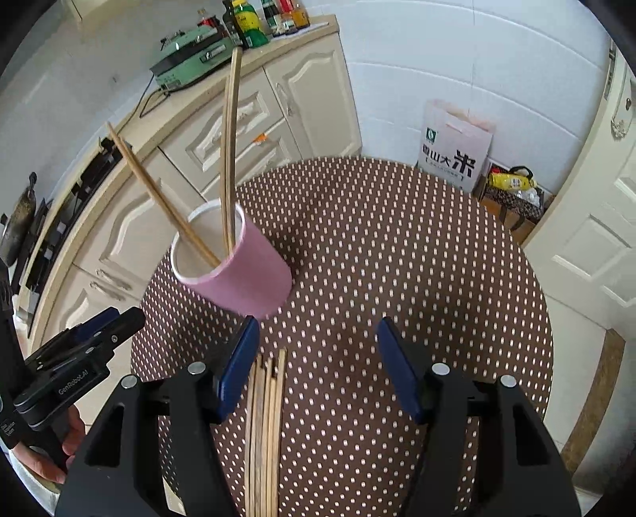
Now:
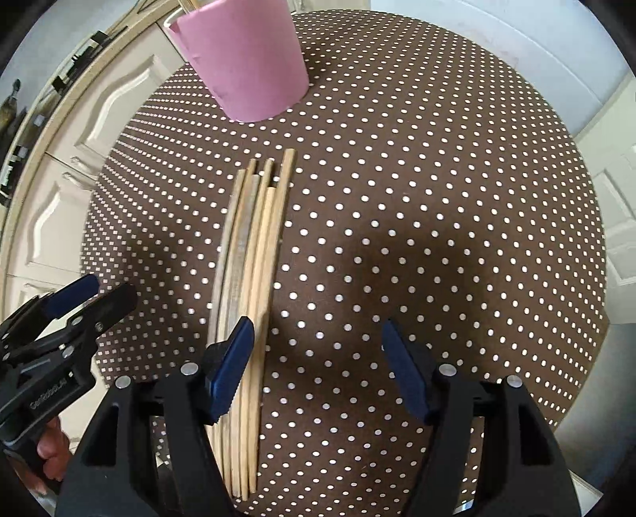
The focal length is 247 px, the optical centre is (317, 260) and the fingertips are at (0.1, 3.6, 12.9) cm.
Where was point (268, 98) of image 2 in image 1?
[263, 308]
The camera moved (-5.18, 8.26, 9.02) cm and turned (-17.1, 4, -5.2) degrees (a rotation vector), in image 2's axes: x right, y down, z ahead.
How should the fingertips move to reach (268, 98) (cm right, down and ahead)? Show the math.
In image 1: (263, 308)
Lens distortion: too large to triangulate
Depth by eye: about 14.8 cm
Right of the camera: about -3.5 cm
Down from the camera: about -11.7 cm
From the fingertips = (right, down, depth) - fingertips = (-3.5, -11.7, 14.8) - (0.1, 3.6, 12.9) = (-3.6, -15.3, 1.9) cm
Between the fingers? no
